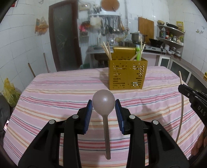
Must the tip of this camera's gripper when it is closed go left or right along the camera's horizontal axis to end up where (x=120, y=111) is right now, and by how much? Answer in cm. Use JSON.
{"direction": "right", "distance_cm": 2.0}

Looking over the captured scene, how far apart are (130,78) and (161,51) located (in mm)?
1320

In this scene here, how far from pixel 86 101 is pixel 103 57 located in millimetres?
929

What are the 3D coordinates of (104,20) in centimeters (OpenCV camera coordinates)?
(1.8, -111.6, 112.7)

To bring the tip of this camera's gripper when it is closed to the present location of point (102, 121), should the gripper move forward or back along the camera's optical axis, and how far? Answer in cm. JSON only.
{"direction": "forward", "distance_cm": 8.4}

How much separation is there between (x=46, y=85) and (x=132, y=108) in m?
0.432

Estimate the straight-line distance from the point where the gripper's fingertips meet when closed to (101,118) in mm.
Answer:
119

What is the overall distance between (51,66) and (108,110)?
6.363 feet

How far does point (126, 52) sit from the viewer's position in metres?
0.323

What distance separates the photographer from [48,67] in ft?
5.134

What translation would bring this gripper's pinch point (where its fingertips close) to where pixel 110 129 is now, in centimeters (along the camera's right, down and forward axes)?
(1.9, 9.4, 6.1)

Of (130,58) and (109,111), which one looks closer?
(109,111)

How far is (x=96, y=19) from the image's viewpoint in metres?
1.043

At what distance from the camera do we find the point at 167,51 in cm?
124.8

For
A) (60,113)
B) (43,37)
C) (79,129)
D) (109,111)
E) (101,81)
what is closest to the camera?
(79,129)

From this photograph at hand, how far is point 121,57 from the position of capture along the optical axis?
0.336 meters

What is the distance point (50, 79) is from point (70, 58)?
51.27 inches

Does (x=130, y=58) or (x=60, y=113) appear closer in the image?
(x=60, y=113)

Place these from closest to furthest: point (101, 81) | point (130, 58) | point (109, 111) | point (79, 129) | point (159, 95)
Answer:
point (79, 129) → point (109, 111) → point (159, 95) → point (130, 58) → point (101, 81)

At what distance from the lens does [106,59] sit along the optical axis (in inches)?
44.34

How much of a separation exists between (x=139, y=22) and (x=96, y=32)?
3.066ft

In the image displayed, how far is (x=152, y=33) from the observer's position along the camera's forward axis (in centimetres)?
130.5

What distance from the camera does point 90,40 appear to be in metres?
1.371

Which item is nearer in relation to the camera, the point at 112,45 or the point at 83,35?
the point at 83,35

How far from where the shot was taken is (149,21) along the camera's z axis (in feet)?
3.776

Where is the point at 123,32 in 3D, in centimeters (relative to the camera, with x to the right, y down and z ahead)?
(39.6, -96.6, 129.9)

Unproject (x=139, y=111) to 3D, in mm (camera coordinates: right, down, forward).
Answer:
(117, 97, 232)
